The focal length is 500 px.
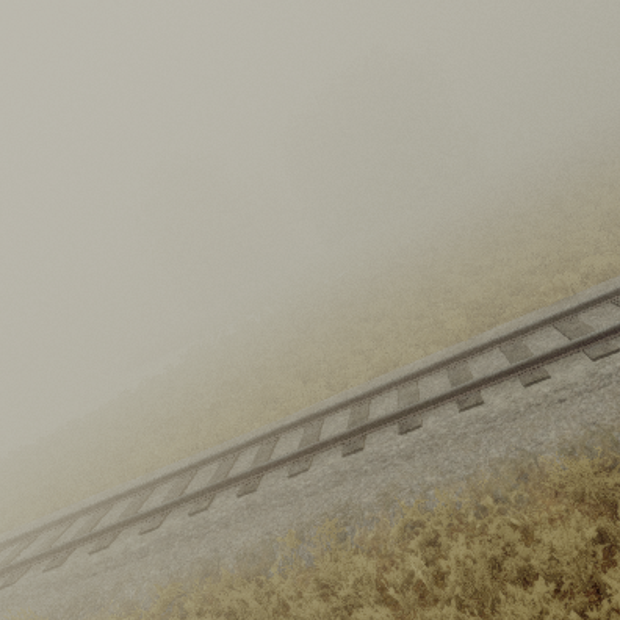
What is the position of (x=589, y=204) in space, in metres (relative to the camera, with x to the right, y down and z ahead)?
(10.74, -4.07, 19.02)

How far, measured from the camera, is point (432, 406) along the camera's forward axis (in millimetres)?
8699

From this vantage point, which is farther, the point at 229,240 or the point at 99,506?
the point at 229,240

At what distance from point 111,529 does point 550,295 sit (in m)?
10.8

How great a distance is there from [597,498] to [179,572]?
6274mm

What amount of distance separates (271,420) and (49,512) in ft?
25.3

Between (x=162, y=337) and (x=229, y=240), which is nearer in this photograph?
(x=229, y=240)

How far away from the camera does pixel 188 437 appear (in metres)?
15.4

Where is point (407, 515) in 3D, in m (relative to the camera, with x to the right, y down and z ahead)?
(1.29, 2.70, 6.62)

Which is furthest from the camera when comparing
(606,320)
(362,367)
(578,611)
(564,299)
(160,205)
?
(160,205)

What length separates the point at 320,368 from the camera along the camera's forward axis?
50.8ft

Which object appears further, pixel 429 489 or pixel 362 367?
pixel 362 367

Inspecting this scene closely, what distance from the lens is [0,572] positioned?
11237 millimetres

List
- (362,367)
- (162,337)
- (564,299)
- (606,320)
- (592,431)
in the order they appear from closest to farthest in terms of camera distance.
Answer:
(592,431)
(606,320)
(564,299)
(362,367)
(162,337)

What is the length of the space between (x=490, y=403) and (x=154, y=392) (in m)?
21.9

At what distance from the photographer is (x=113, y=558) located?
9591 mm

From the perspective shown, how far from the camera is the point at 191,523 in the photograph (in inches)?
364

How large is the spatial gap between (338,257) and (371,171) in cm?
1080

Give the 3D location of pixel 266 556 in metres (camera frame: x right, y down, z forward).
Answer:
(-0.64, 3.69, 7.58)

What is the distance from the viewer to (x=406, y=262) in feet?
93.3
